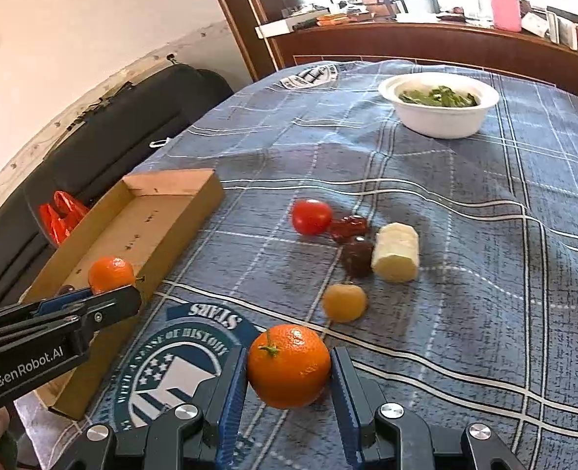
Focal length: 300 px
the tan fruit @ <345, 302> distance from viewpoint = 18 cm.
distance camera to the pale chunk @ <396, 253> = 18 cm.
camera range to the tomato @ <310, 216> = 25 cm.
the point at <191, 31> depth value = 133 cm.
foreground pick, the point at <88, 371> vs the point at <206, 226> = The point at <88, 371>.
